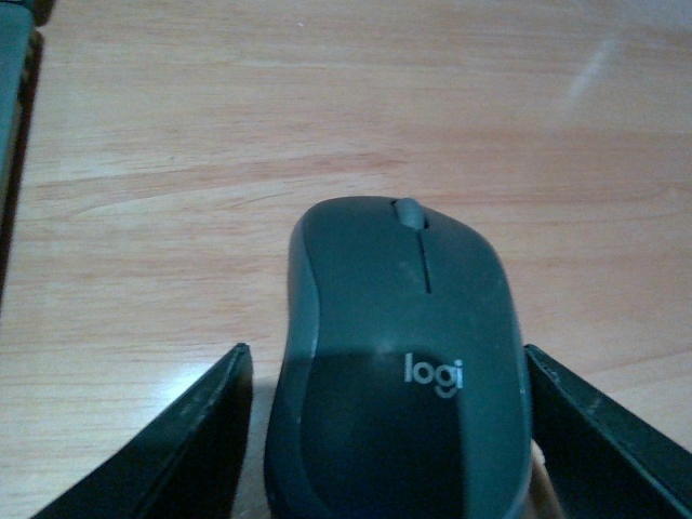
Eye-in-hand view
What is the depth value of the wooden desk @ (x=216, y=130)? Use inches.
6.1in
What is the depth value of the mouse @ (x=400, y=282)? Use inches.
3.7in
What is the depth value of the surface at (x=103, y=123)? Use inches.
5.8in
